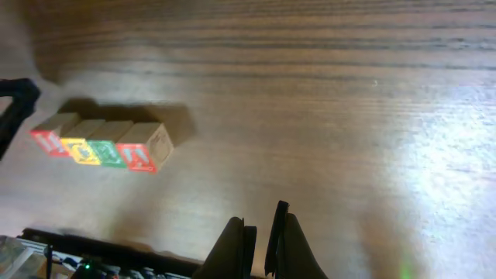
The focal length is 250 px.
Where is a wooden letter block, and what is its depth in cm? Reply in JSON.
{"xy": [73, 139], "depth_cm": 21.5}
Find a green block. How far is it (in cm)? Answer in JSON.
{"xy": [105, 151], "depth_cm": 21.3}
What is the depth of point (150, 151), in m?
0.202
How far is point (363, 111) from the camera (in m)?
0.165
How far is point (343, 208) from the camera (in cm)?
22.6
